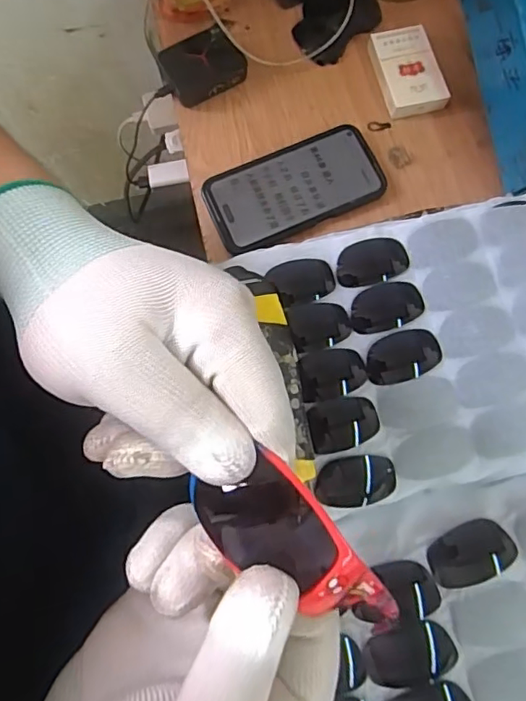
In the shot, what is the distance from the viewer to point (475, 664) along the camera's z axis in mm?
388

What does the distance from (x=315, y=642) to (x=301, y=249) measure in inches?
10.28

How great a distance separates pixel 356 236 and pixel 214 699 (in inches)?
12.11

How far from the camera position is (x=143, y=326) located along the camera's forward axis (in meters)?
0.19

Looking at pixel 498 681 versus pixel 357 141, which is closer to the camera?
pixel 498 681

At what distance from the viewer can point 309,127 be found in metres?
0.52

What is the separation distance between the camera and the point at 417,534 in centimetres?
40.1

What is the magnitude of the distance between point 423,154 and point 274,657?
0.47 m

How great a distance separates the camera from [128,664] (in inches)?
8.98

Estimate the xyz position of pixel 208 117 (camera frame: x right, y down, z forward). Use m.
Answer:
(-0.055, -0.236, 0.522)

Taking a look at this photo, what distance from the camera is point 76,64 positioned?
71.2 centimetres

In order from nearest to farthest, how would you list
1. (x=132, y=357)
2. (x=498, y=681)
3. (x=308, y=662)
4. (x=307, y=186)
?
(x=132, y=357) < (x=308, y=662) < (x=498, y=681) < (x=307, y=186)

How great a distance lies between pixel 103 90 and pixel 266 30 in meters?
0.34

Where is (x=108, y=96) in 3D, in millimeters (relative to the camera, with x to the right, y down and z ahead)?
(-236, -389, 784)

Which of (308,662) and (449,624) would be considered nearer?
(308,662)

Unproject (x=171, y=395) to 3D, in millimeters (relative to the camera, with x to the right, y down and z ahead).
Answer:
(-30, 12, 187)

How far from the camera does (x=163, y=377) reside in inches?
7.34

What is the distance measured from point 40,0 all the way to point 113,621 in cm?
65.7

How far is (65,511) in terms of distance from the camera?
10.64 inches

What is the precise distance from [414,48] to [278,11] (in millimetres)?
151

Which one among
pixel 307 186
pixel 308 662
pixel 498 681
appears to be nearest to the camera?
pixel 308 662

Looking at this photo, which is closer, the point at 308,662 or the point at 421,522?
the point at 308,662

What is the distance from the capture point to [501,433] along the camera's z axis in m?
0.40
